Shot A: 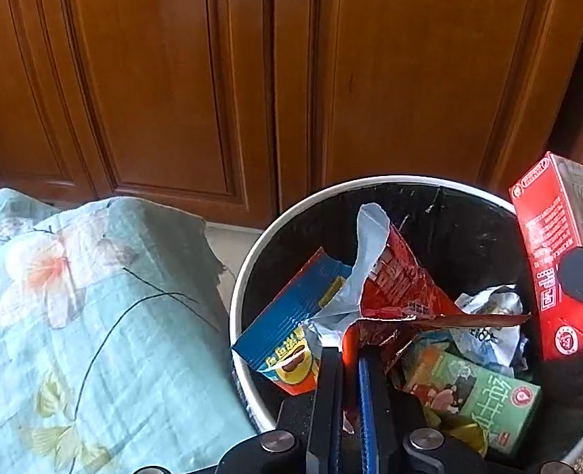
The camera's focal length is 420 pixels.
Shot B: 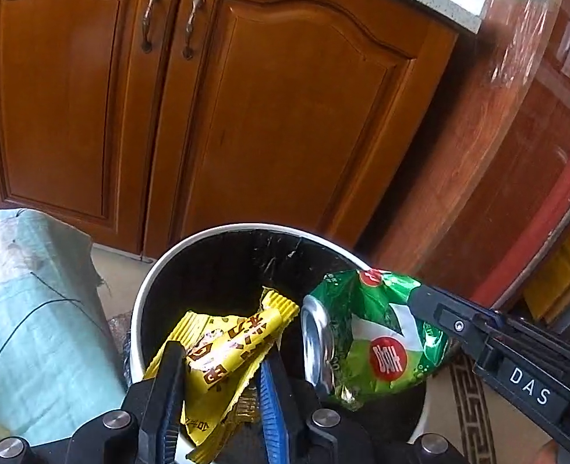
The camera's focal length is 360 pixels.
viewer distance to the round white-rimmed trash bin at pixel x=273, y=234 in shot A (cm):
23.3
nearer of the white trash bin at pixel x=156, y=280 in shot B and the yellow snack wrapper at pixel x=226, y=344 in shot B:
yellow snack wrapper
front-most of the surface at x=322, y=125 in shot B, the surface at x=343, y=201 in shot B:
surface at x=322, y=125 in shot B
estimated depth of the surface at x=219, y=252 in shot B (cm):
27.2
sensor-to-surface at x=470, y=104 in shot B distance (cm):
58.4
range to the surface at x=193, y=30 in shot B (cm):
50.6
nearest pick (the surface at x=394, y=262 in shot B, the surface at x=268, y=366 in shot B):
surface at x=268, y=366 in shot B
